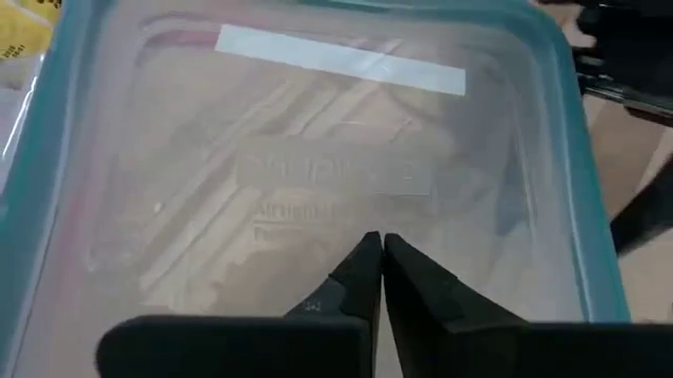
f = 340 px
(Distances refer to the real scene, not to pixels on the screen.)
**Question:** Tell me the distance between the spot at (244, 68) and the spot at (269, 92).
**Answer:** 0.7 in

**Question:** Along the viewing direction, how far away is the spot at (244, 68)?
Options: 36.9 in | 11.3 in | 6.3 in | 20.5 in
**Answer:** 6.3 in

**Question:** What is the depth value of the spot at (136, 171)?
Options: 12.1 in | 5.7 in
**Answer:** 5.7 in

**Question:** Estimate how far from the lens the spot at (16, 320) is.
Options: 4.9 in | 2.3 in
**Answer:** 4.9 in

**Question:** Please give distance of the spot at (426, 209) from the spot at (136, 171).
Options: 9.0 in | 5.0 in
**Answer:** 5.0 in

